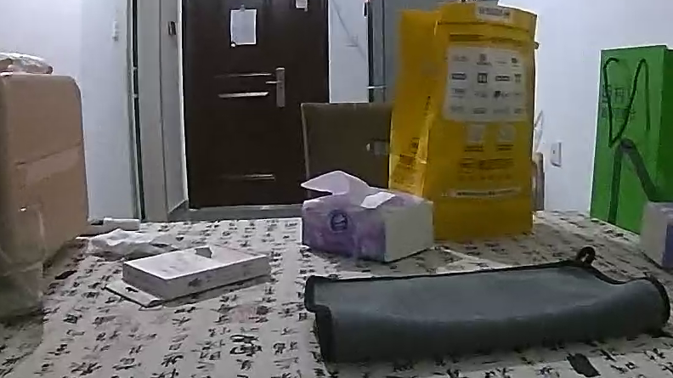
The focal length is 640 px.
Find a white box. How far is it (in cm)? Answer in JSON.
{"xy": [198, 270], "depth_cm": 61.8}
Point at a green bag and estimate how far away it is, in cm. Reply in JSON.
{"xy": [648, 132], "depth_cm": 83.4}
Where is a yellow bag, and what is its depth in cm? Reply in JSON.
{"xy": [466, 119], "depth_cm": 78.5}
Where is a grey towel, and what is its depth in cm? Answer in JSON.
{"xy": [487, 310], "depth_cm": 50.0}
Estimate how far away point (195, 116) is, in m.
4.873
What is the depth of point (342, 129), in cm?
154.7
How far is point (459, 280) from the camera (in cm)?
61.8
